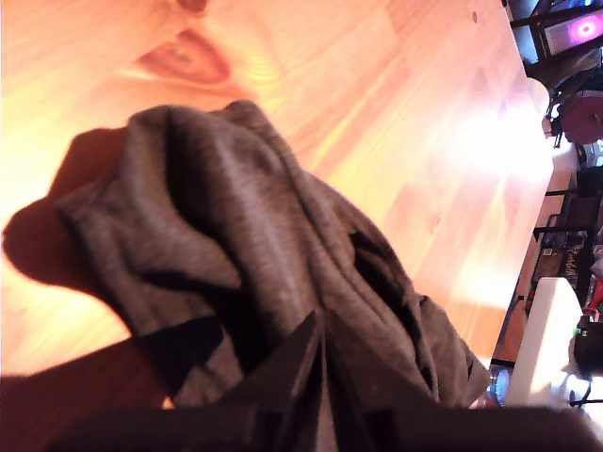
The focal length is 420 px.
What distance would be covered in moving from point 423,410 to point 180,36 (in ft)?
0.545

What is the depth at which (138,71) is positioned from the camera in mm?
157

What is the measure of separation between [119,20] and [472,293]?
297 millimetres

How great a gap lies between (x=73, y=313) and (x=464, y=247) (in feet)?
0.903

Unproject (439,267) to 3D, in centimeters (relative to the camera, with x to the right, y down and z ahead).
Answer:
(9.1, 2.4, 30.5)

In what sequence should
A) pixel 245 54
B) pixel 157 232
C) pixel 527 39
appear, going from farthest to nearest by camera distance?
pixel 527 39 → pixel 245 54 → pixel 157 232

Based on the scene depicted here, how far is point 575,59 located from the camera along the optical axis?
7.984 ft

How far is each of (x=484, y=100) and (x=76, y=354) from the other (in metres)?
0.356

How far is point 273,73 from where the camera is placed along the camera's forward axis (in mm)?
203

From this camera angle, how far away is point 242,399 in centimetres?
8.1

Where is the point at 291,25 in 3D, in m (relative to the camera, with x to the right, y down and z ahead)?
(-0.010, -0.104, 0.212)

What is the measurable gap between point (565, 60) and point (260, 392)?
9.775 ft

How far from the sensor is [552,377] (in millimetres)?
433

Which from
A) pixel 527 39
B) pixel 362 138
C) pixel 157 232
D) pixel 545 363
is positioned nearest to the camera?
pixel 157 232

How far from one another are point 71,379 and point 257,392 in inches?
3.38

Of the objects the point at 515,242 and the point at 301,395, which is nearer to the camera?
the point at 301,395

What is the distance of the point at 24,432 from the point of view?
12.7 cm

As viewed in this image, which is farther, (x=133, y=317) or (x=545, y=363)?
(x=545, y=363)

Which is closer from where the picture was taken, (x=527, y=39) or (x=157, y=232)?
(x=157, y=232)

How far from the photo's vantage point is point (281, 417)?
7.2 cm

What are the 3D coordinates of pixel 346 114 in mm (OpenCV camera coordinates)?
(19, -68, 239)

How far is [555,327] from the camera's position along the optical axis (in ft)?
1.469

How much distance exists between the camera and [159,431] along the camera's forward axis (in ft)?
0.178
